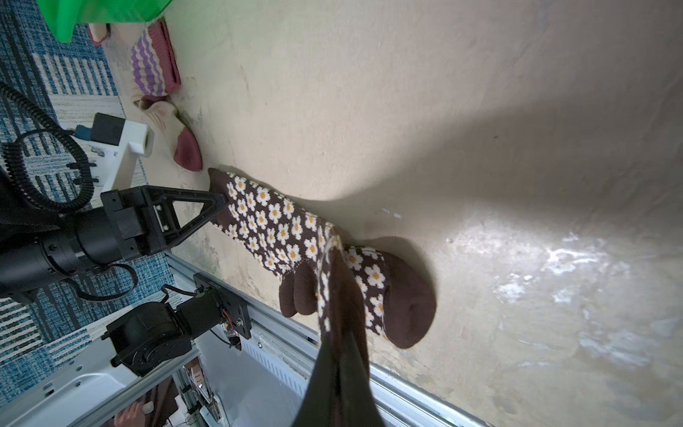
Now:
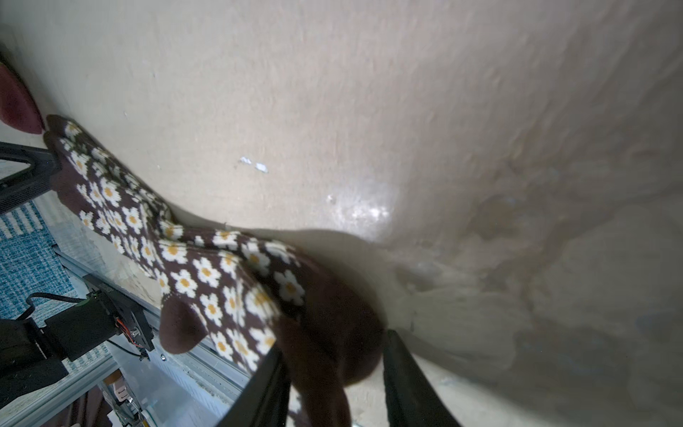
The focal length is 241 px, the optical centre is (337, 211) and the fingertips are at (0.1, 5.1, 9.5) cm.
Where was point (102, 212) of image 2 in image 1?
[244, 221]
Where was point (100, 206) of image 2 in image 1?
[243, 216]
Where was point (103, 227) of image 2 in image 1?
[243, 233]
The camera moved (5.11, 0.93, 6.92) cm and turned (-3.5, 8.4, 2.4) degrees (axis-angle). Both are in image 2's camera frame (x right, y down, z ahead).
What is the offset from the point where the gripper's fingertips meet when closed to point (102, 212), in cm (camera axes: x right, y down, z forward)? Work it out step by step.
Match in image 1: (244, 221)
Lens distortion: small
With the camera's turn undone = (244, 221) rotated by (3.5, -8.4, -2.4) degrees = (201, 211)
Disparity in x = 201 - 102 = 99 px
Pixels from centre = 201 - 337 = -136 px
Depth = (focal length * move right - pixels from centre * move ahead) / disparity = (241 * 5.11 - (-136) * 6.92) / 99 = (1231.51 - (-941.12)) / 99 = 2172.63 / 99 = 21.9 cm
Right of the camera = (x - centre x) * depth / focal length = (102 - 337) * 21.9 / 241 = -21.4 cm
Down from the camera = (y - centre y) * depth / focal length = (212 - 211) * 21.9 / 241 = 0.1 cm
From the fingertips = (right, down, depth) - fingertips = (-21.4, 0.1, 21.9) - (0.1, 5.1, 9.5) = (-21.5, -5.0, 12.4) cm
Would closing now pinch that exact spot? no
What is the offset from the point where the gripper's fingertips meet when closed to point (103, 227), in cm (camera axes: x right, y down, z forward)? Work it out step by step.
Match in image 1: (243, 233)
Lens distortion: small
With the camera's turn undone = (243, 233) rotated by (3.5, -8.4, -2.4) degrees = (201, 224)
Disparity in x = 201 - 103 = 98 px
Pixels from centre = 201 - 337 = -136 px
Depth = (focal length * move right - pixels from centre * move ahead) / disparity = (241 * 5.11 - (-136) * 6.92) / 98 = (1231.51 - (-941.12)) / 98 = 2172.63 / 98 = 22.2 cm
Right of the camera: about -21.7 cm
Down from the camera: about 1.4 cm
From the fingertips = (right, down, depth) - fingertips = (-21.7, 1.4, 22.2) - (0.1, 5.1, 9.5) = (-21.8, -3.7, 12.7) cm
Would closing now pinch that exact spot? no
